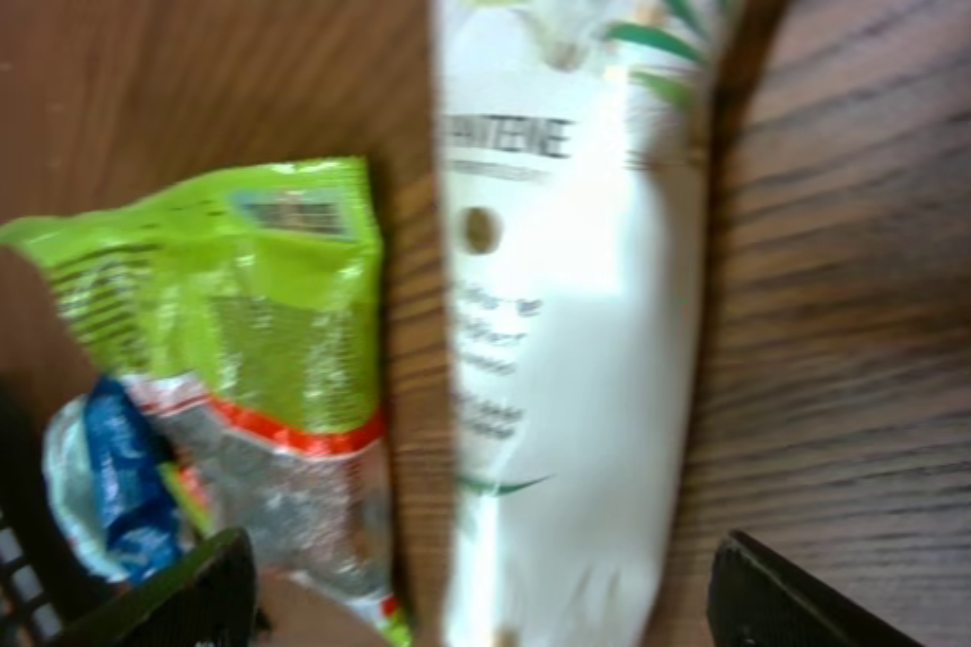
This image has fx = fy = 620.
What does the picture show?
A white Pantene tube lies on a dark wooden surface beside a crumpled green and clear wrapper and a blue and white item, with dark gripper fingertips at the bottom edge.
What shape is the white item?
Long and narrow
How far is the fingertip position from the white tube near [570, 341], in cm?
Approximately 4 centimeters
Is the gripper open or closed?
Open
